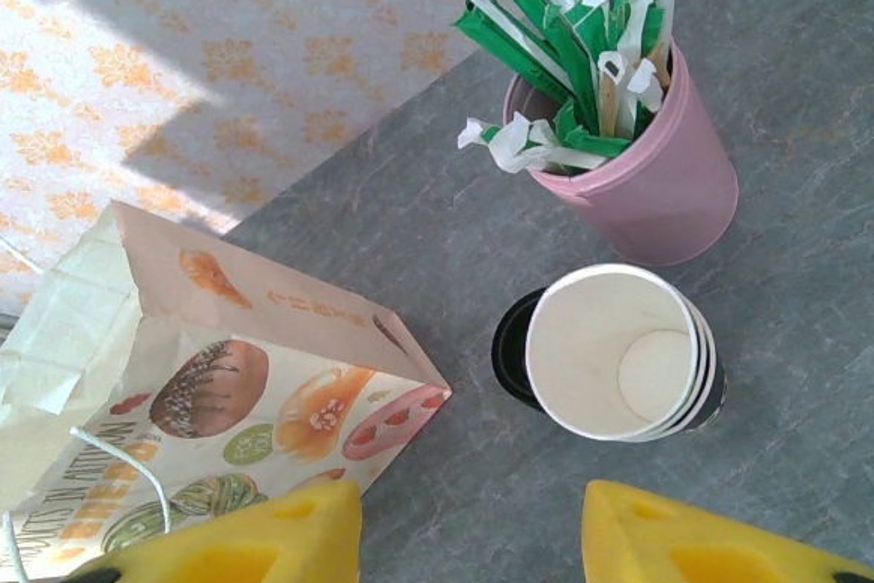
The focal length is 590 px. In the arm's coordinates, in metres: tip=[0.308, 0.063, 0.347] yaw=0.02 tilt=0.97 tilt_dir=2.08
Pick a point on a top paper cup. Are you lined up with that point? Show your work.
Top paper cup: at (613, 341)
Going straight down, the gripper lands at: (785, 506)
Gap right in the image ≈ -0.074 m
Gap up in the image ≈ 0.100 m
Image right, in the arm's axes = (cos(yaw), sin(yaw)) = (cos(0.02), sin(0.02)) = (1.000, 0.020)
Image up, in the arm's axes = (-sin(yaw), cos(yaw)) = (-0.020, 1.000)
Move = gap right · image right + gap up · image up = -0.074 · (1.000, 0.020) + 0.100 · (-0.020, 1.000) = (-0.076, 0.099) m
New position = tip + move = (0.308, 0.063) + (-0.076, 0.099) = (0.232, 0.162) m
Distance to move = √((-0.076)² + 0.099²) = 0.125 m
Lined up (within 0.02 m)? 0.125 ≥ 0.02, so no
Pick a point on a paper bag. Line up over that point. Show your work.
Paper bag: at (250, 379)
Going straight down, the gripper lands at: (785, 506)
Gap right in the image ≈ -0.257 m
Gap up in the image ≈ 0.075 m
Image right, in the arm's axes = (cos(yaw), sin(yaw)) = (cos(0.02), sin(0.02)) = (1.000, 0.020)
Image up, in the arm's axes = (-sin(yaw), cos(yaw)) = (-0.020, 1.000)
Move = gap right · image right + gap up · image up = -0.257 · (1.000, 0.020) + 0.075 · (-0.020, 1.000) = (-0.259, 0.070) m
New position = tip + move = (0.308, 0.063) + (-0.259, 0.070) = (0.049, 0.133) m
Distance to move = √((-0.259)² + 0.070²) = 0.268 m
Lined up before moving (within 0.02 m)? 0.268 ≥ 0.02, so no
